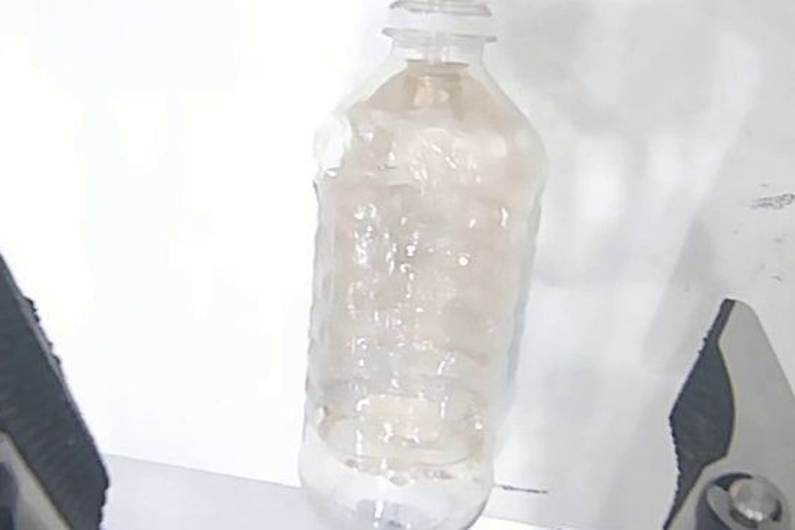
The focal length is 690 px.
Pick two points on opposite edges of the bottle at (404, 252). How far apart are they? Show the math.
Physical size ≈ 6.2 cm
Edges: (316, 248), (529, 260)
Size in pixels = √((529 − 316)² + (260 − 248)²) = 213 px
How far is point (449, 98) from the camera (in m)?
0.180
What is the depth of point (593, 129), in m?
0.226
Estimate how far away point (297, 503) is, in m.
1.106
